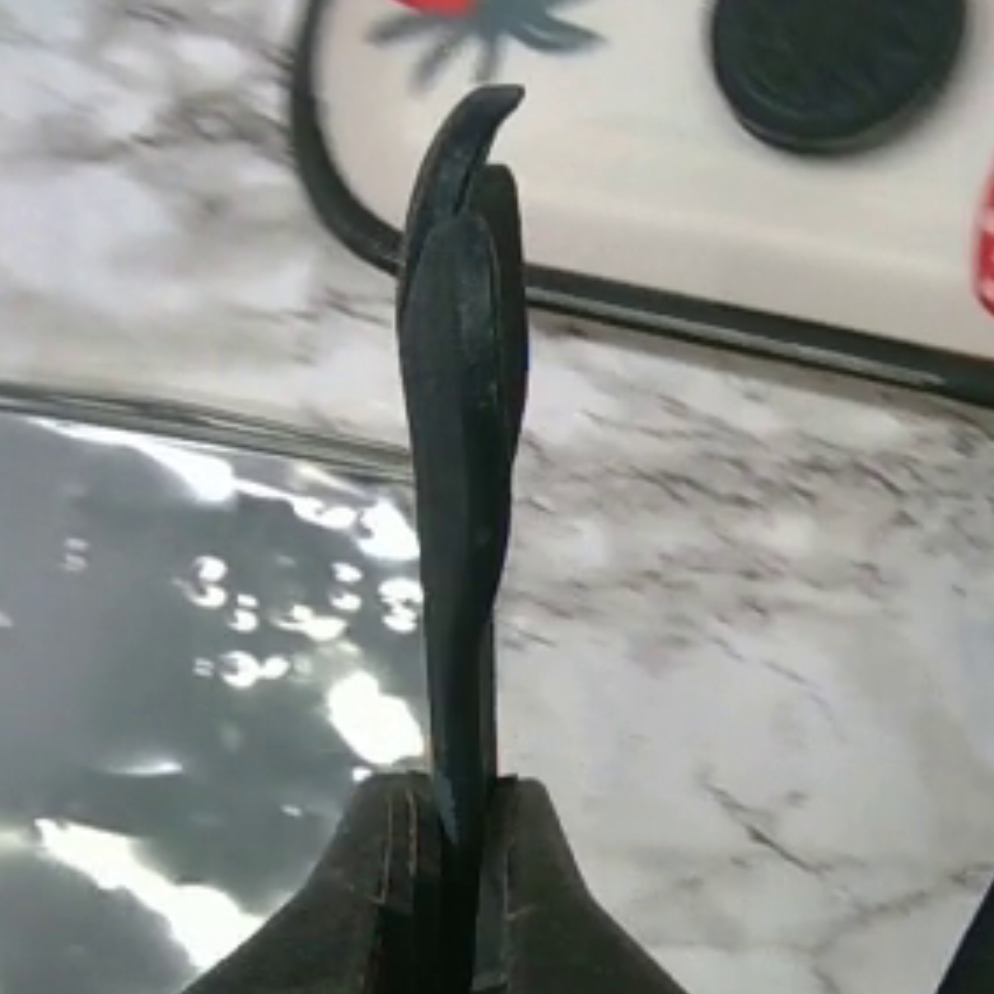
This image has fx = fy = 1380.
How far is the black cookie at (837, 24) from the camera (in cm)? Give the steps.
Physical size ≈ 4.5 cm
Endpoints: (712, 24), (964, 24)
Apparent size = 964 - 712 = 252 px
Depth = focal length × physical size / apparent size = 1380 × 4.5 / 252 = 24.6 cm
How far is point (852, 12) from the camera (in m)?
0.244
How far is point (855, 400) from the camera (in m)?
0.255
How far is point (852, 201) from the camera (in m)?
0.253
